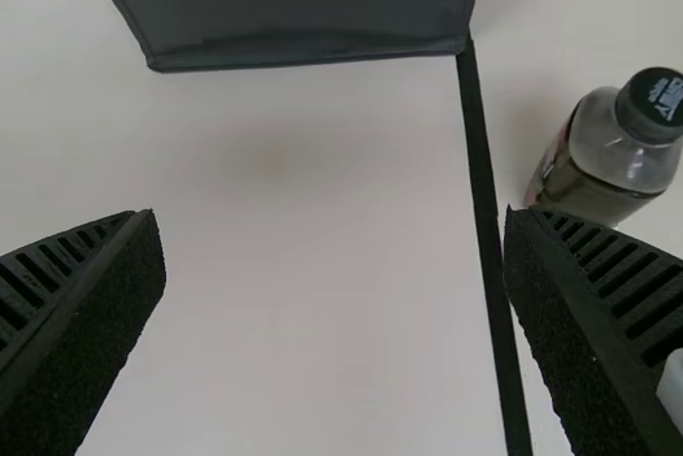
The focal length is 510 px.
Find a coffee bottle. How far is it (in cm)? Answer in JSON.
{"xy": [592, 156], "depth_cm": 29.5}
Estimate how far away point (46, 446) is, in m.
0.071
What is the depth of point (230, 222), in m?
0.411
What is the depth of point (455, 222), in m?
0.410
